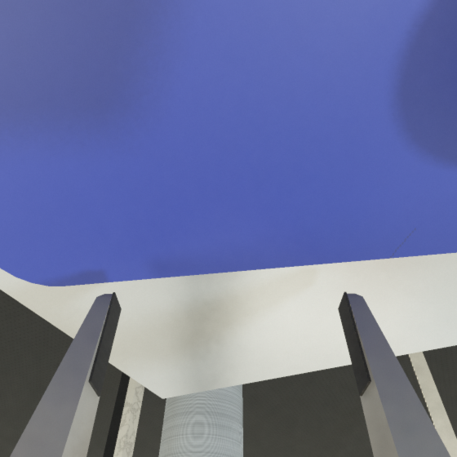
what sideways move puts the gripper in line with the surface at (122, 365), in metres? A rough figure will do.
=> left: 0.05 metres
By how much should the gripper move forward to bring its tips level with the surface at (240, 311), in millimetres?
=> approximately 15 millimetres
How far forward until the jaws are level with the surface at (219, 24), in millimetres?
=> approximately 13 millimetres
